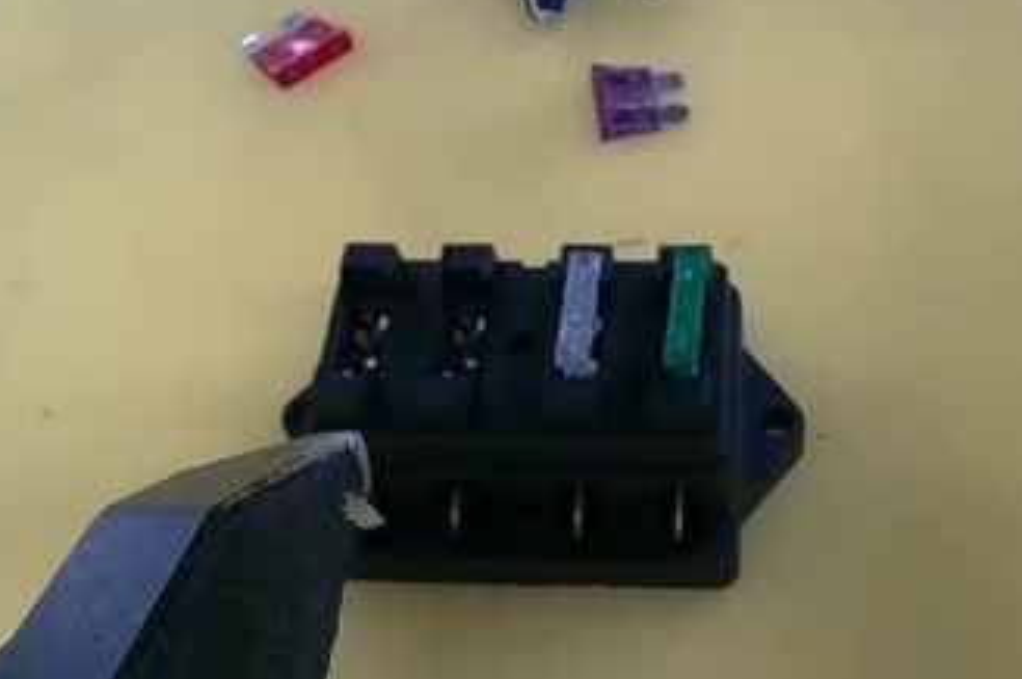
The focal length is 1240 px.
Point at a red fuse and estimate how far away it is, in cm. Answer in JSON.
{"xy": [310, 45], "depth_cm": 25.2}
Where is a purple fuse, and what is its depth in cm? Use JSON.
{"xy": [627, 91], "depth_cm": 24.1}
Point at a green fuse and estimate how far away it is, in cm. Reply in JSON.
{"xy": [690, 263], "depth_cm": 17.3}
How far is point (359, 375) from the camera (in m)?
0.167
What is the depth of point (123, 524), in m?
0.074
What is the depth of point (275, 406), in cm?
20.6
